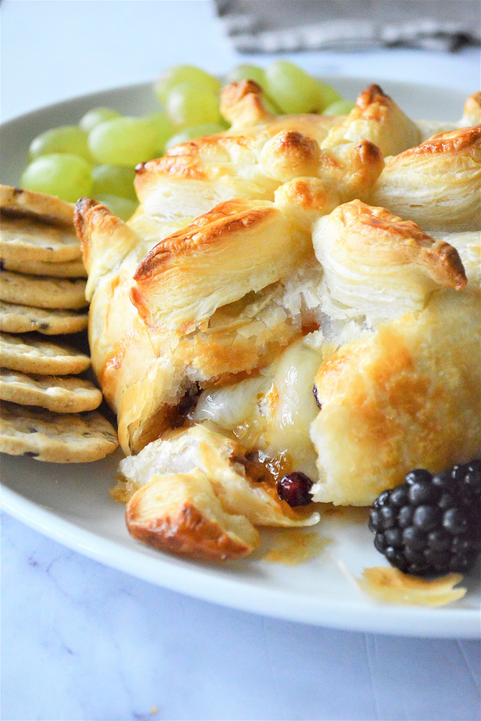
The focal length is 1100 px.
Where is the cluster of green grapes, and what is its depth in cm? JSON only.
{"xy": [156, 132], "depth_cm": 37.7}
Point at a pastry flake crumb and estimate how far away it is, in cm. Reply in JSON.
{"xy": [407, 586], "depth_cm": 22.5}
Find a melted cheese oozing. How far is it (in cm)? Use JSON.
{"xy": [272, 408], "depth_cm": 25.9}
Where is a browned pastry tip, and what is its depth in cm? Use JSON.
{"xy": [187, 520], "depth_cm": 22.9}
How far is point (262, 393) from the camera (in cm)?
26.3
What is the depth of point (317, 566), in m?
0.235
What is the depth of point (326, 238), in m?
0.252
